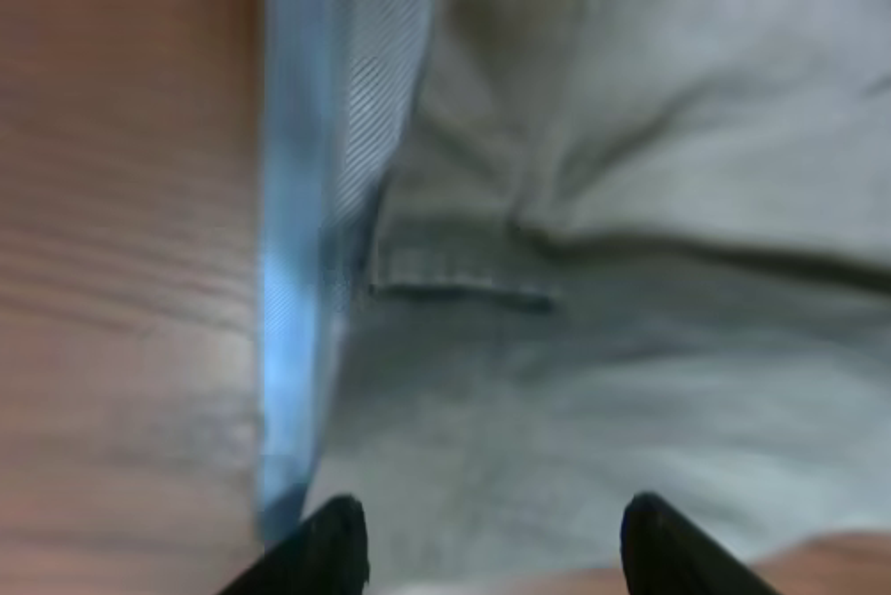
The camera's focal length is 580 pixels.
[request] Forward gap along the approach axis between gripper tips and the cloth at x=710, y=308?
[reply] About 11.3 cm
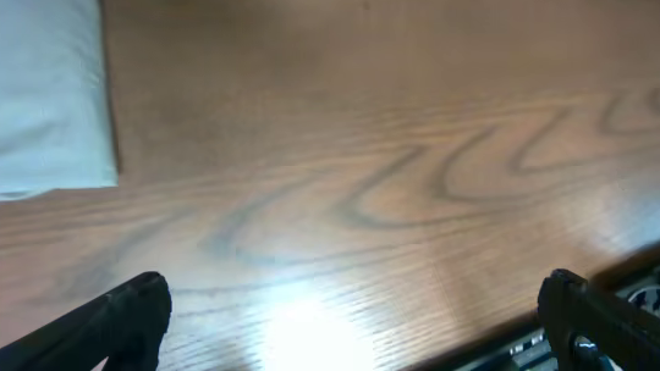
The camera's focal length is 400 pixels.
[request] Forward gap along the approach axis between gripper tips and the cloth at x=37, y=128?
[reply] About 16.9 cm
